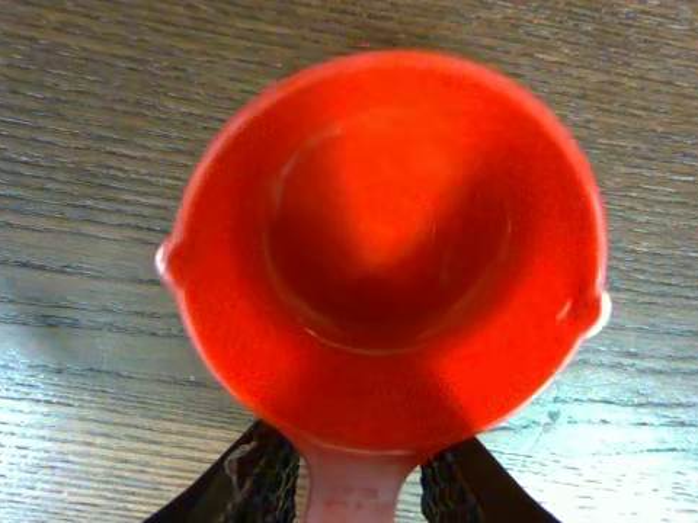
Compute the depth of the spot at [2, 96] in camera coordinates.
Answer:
8.7 centimeters
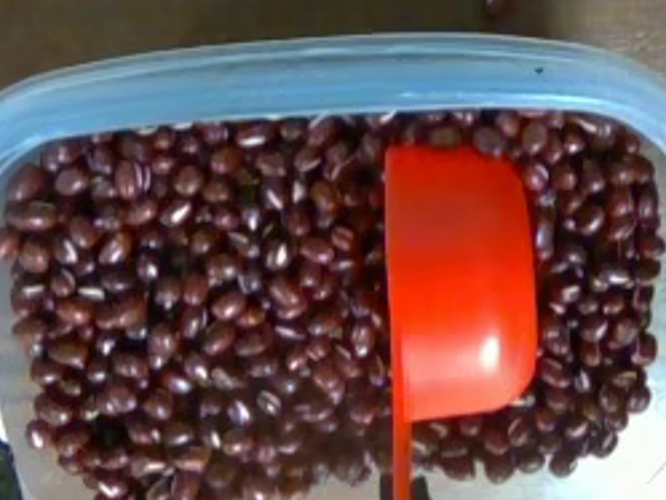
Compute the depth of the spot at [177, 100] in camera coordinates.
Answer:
15.3 centimeters
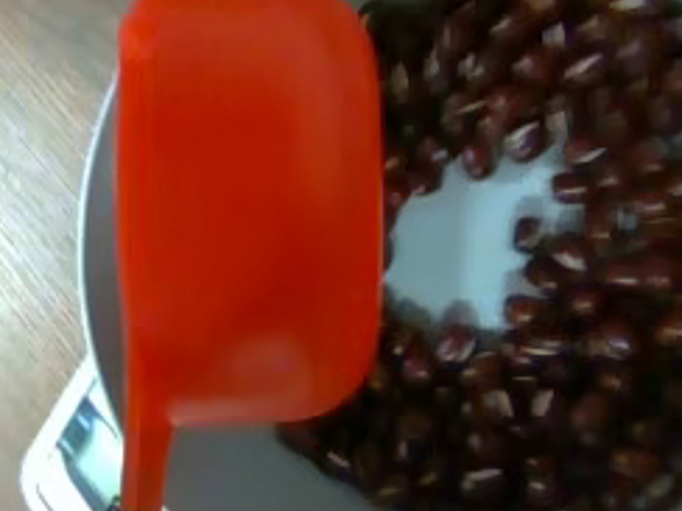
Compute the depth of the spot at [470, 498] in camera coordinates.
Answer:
16.4 centimeters
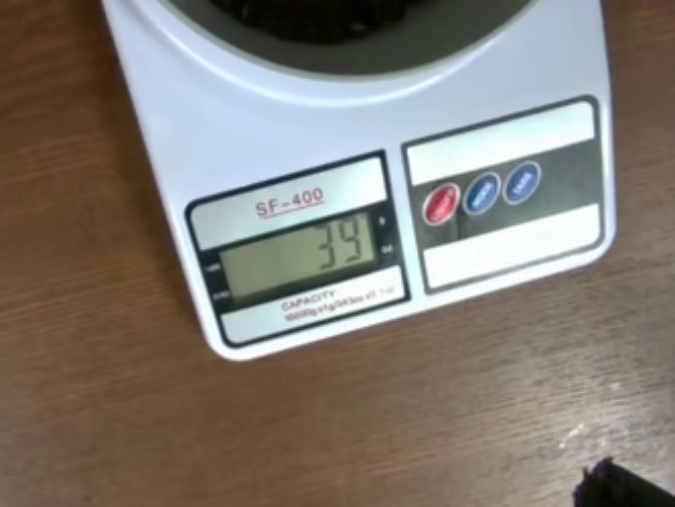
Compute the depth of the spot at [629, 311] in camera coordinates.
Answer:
27.4 centimeters
